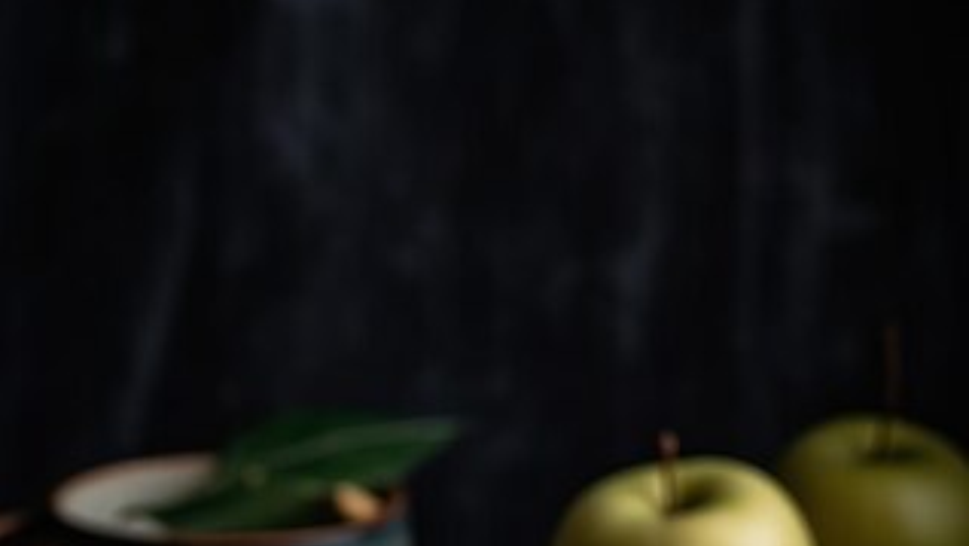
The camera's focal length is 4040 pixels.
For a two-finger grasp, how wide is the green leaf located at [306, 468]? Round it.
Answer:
0.03 meters
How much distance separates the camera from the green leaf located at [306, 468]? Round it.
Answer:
1.25 meters
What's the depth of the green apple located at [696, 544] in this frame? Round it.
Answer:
1.14 meters
